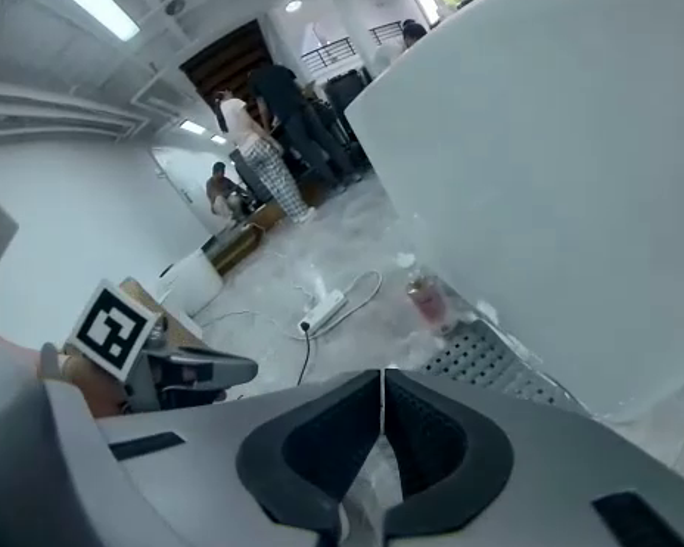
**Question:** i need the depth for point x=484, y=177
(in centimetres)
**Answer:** Approx. 21.3 centimetres

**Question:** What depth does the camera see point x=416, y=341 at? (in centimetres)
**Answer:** Approx. 58.0 centimetres

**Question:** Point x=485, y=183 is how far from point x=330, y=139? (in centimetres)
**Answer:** Approx. 235.4 centimetres

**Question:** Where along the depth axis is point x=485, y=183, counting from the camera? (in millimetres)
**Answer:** Approx. 216 millimetres

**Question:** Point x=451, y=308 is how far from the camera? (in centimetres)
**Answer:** Approx. 58.1 centimetres

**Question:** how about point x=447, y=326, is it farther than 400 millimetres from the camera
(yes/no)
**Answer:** Yes

